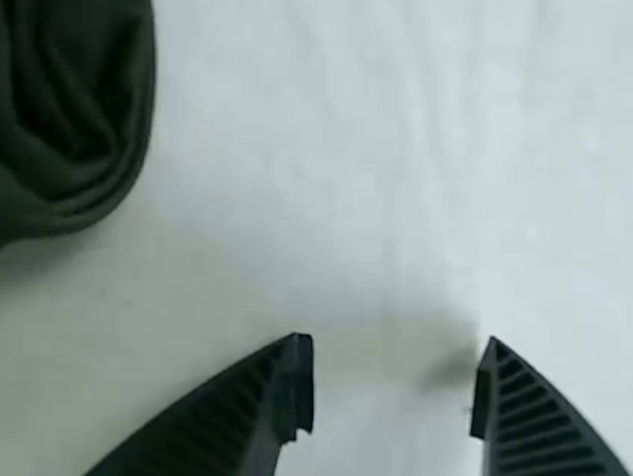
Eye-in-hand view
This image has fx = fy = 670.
Input: the depth at point (476, 12)?
Output: 12.1 cm
Input: the depth at point (480, 222)?
Output: 12.5 cm
Input: the depth at point (23, 134)?
Output: 12.0 cm
Input: the depth at point (532, 214)?
Output: 12.5 cm
